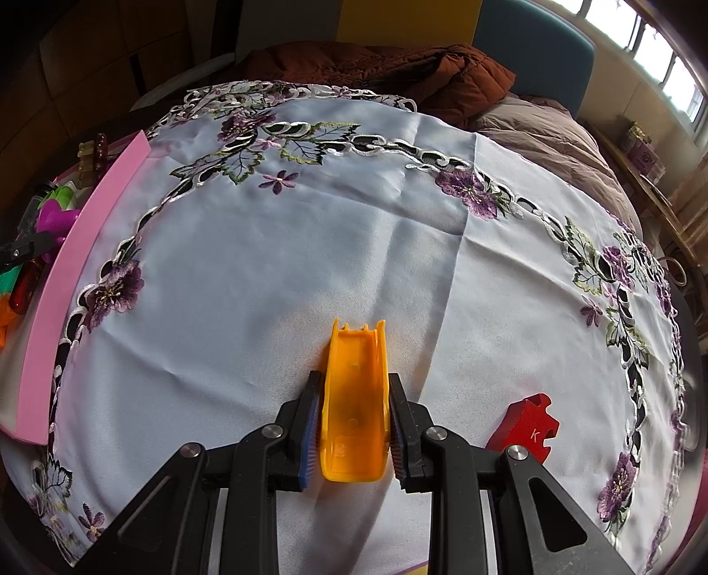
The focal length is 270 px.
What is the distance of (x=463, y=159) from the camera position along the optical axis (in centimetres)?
21.9

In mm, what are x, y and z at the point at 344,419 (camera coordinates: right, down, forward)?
(-3, 45, 104)

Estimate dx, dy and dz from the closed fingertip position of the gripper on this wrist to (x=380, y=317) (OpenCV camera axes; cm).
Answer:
(1.4, -3.2, 1.1)

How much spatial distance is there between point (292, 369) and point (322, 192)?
122 mm

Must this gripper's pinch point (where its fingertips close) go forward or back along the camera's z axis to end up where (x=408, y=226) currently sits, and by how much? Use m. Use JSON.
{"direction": "forward", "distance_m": 0.042}

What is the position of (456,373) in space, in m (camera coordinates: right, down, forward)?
(0.054, 0.033, 0.131)

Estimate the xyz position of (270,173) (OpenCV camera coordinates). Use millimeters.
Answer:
(-62, -103, 181)

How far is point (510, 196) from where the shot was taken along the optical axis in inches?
8.10

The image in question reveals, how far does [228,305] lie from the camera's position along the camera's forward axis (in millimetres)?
133

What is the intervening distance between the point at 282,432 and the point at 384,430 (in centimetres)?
3.8

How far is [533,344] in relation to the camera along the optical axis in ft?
0.471

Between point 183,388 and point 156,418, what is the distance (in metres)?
0.024

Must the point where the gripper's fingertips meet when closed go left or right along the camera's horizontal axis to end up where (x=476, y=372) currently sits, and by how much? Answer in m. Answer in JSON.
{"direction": "right", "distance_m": 0.065}

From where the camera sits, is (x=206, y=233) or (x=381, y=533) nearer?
(x=381, y=533)

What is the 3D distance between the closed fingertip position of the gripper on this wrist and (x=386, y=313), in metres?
0.040

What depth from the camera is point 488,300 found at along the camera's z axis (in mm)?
153

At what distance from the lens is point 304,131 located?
214 millimetres

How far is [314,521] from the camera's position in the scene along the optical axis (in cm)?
9.2

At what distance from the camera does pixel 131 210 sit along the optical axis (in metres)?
0.164

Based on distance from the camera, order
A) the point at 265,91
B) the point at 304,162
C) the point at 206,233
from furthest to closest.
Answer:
the point at 265,91
the point at 304,162
the point at 206,233

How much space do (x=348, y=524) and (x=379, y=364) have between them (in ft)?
0.249

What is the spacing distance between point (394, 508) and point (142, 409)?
0.132 meters

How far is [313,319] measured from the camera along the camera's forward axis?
13.6 cm

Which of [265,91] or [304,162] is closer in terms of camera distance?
[304,162]

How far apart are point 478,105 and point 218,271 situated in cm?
52.5

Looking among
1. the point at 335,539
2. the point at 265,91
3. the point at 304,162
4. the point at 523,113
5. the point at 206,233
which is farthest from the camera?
the point at 523,113

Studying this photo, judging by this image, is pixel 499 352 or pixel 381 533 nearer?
pixel 381 533
